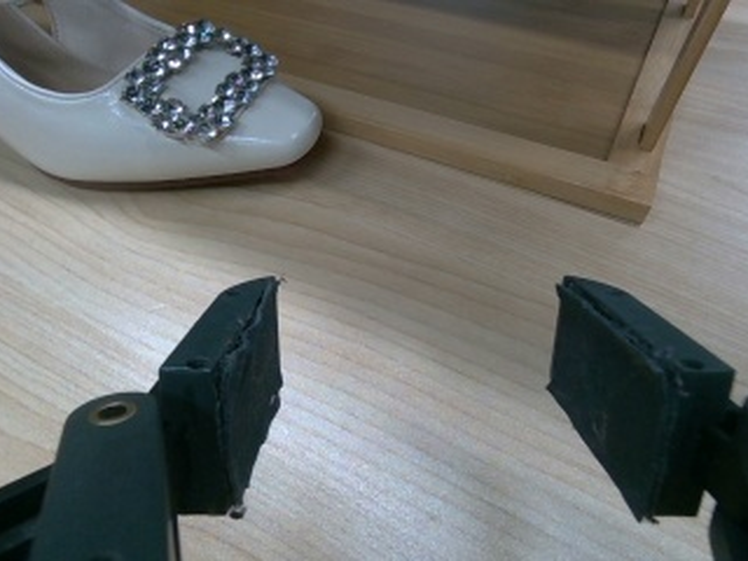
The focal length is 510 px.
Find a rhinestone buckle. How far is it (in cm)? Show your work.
Pixel: (199, 125)
Endpoints: (154, 45), (241, 112)
Apparent span = sqrt((241 - 154)^2 + (112 - 45)^2) = 110 px
Actual span: about 4.1 cm
Distance = focal length * actual span / apparent span = 510 * 4.1 / 110 = 19.0 cm
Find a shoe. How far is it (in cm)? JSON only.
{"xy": [73, 104], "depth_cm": 18.0}
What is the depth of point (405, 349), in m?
0.158
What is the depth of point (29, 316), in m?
0.168
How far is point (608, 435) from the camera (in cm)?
8.1
